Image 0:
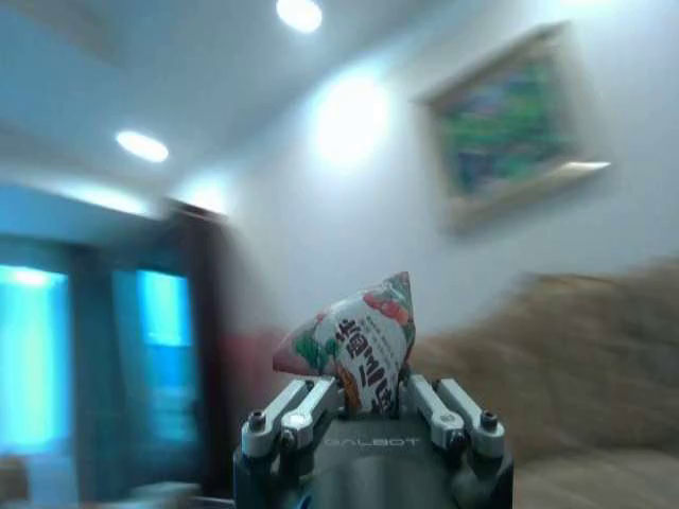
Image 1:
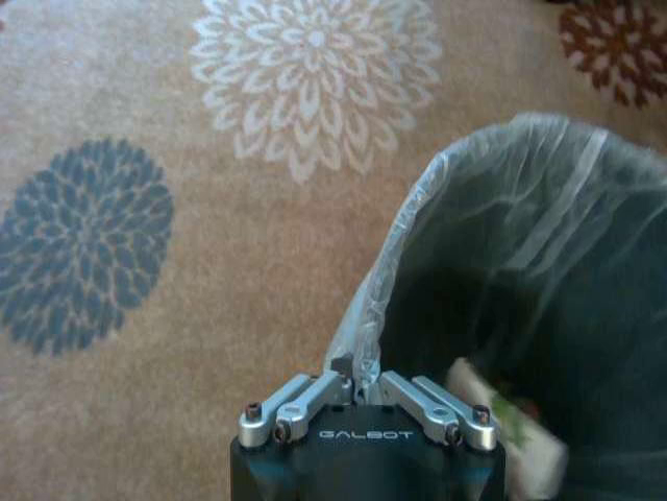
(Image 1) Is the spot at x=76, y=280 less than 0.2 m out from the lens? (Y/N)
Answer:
N
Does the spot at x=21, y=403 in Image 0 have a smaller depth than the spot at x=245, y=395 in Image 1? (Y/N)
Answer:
N
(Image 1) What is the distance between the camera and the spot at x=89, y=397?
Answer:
0.4 m
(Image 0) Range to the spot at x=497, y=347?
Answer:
1.6 m
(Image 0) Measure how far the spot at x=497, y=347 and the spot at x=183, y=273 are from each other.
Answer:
2.1 m
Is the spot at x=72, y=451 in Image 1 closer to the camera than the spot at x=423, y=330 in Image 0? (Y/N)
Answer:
Y
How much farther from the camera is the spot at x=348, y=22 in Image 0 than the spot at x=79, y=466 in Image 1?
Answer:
1.8 m
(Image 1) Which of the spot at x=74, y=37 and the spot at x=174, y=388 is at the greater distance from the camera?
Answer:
the spot at x=74, y=37
